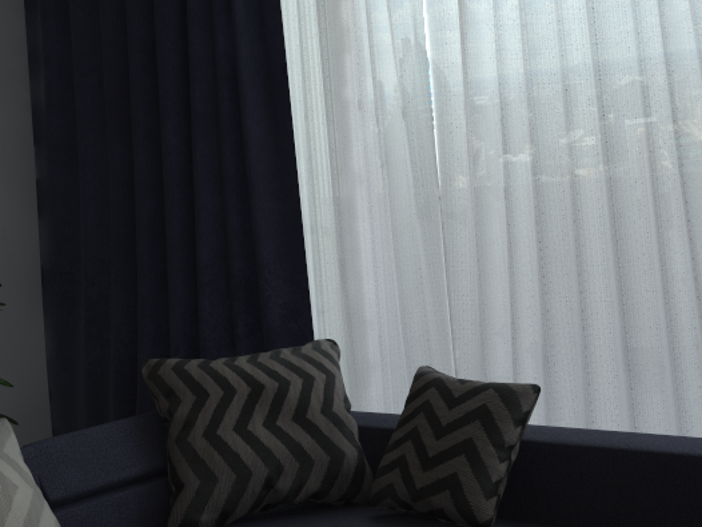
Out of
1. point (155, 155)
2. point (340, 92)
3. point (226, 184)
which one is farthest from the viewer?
point (155, 155)

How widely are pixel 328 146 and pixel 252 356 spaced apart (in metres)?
1.07

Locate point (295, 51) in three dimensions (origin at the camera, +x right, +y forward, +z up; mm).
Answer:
(-211, 4411, 799)

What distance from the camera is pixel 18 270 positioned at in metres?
5.33

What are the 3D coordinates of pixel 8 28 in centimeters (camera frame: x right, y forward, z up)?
(-155, 527, 106)

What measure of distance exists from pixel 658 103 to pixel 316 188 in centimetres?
139

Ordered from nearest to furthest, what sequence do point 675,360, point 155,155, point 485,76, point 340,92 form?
1. point 675,360
2. point 485,76
3. point 340,92
4. point 155,155

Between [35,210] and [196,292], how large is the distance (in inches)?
41.8

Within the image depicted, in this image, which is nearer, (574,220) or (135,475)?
(135,475)

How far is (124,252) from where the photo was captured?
5.02 m

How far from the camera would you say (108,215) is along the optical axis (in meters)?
5.09

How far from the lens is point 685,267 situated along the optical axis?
3503 mm

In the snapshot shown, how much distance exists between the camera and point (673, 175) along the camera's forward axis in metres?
3.49

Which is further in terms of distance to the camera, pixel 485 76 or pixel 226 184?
pixel 226 184

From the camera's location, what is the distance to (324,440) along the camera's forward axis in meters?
3.33

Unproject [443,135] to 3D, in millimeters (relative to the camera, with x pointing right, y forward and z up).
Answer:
(314, 3972, 431)

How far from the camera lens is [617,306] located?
362 centimetres

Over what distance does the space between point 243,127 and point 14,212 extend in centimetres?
141

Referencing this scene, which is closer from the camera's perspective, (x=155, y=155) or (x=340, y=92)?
(x=340, y=92)

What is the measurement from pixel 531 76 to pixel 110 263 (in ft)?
7.27

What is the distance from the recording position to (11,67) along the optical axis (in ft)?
17.3

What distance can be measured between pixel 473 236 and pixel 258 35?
122 cm

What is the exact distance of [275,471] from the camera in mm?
3263
